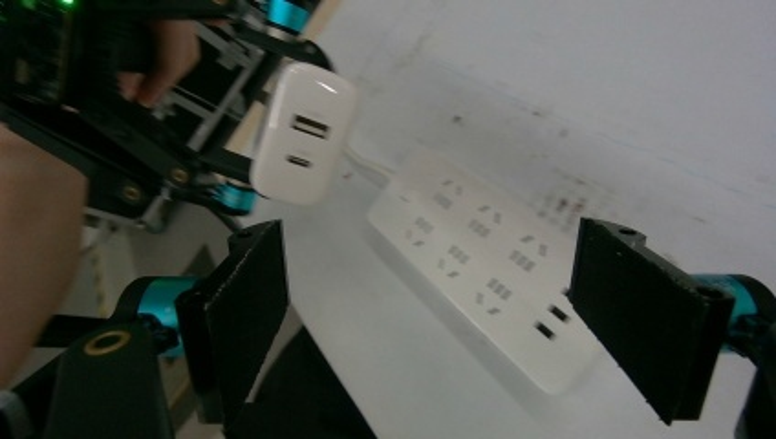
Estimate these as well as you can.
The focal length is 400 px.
Along the camera's left-right direction, which way would the white power strip have to move to get farther from the white charger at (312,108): left or right?
Answer:
Right
If you stuck a marker halfway between the white power strip and the white charger, which side of the marker would the white power strip be on, right or left?
Answer:
Right
The white charger is bigger than the white power strip in real life: false or true?
Answer:
False
If the white power strip rested centered on top of the white charger, would it hide the white charger from a camera looking straight down?
Answer:
Yes
Which would a tape measure from the camera show a smaller reading for, the white power strip or the white charger?
Answer:
The white charger
